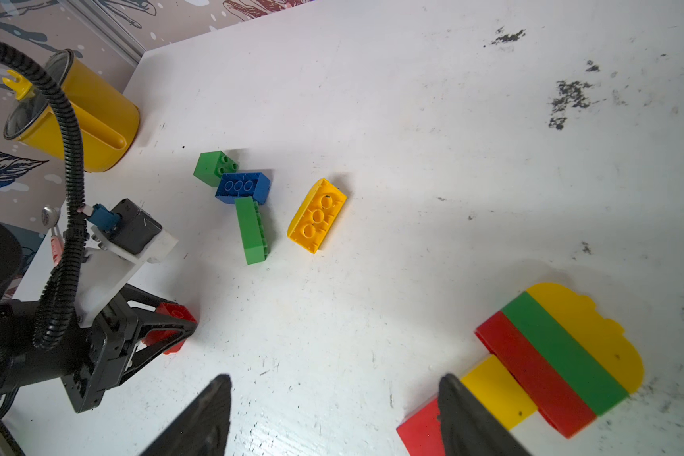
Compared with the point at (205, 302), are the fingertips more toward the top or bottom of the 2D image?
The fingertips are closer to the bottom edge than the point at (205, 302).
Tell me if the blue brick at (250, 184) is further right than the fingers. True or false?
False.
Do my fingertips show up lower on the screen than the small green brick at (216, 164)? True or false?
True.
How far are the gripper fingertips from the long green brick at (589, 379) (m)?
It's 0.145 m.
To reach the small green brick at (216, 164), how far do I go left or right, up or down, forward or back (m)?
0.154 m left, 0.011 m up and 0.280 m forward to reach the small green brick at (216, 164).
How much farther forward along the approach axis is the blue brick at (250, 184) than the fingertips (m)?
0.253 m forward.
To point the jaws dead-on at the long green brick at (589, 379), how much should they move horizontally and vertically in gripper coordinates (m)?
The alignment correction needed for the long green brick at (589, 379) in the gripper frame is 0.135 m right and 0.041 m down.
